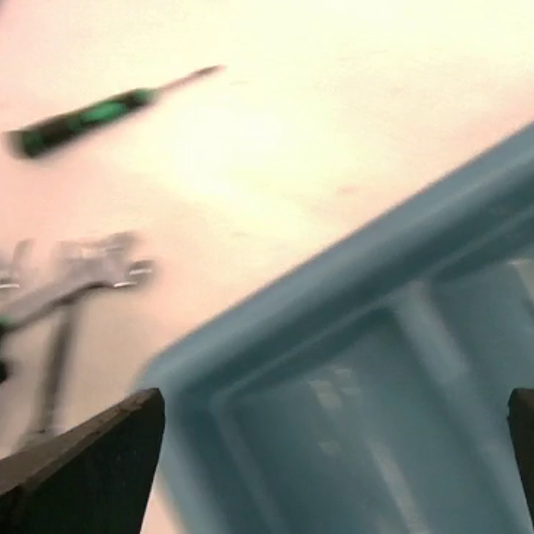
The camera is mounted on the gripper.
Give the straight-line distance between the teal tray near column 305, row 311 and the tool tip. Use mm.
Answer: About 107mm
